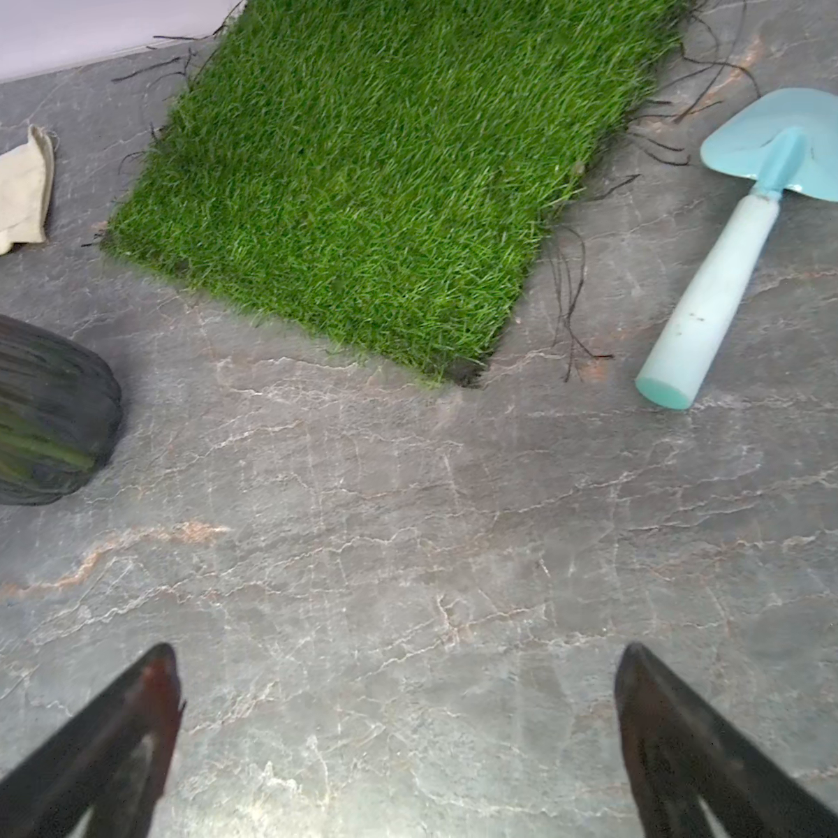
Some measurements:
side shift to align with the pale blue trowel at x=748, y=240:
Right: 167 millimetres.
